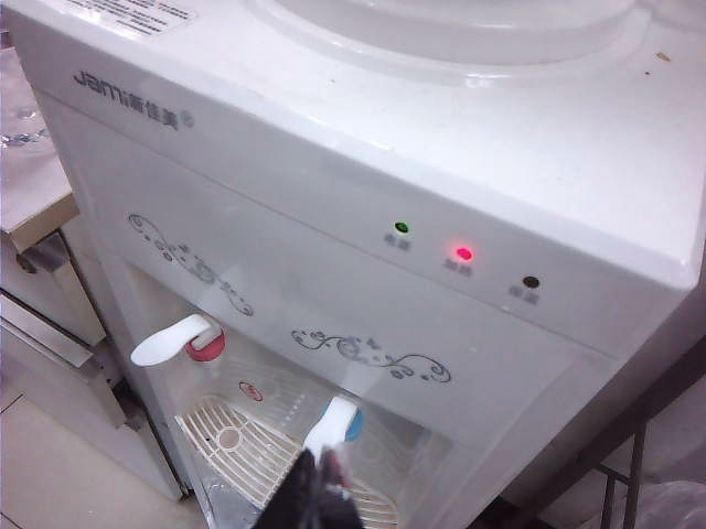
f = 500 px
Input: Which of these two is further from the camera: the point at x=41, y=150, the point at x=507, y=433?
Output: Of the point at x=41, y=150 and the point at x=507, y=433, the one with the larger depth is the point at x=41, y=150.
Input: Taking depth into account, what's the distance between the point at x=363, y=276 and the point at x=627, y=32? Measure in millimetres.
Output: The vector from the point at x=363, y=276 to the point at x=627, y=32 has a length of 172 mm.
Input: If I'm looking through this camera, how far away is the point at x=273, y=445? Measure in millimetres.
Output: Looking through the camera, the point at x=273, y=445 is about 439 mm away.
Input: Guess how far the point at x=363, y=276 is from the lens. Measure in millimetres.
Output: The camera sees the point at x=363, y=276 at a depth of 203 mm.
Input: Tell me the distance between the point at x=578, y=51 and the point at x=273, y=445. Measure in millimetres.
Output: The 3D distance between the point at x=578, y=51 and the point at x=273, y=445 comes to 375 mm.
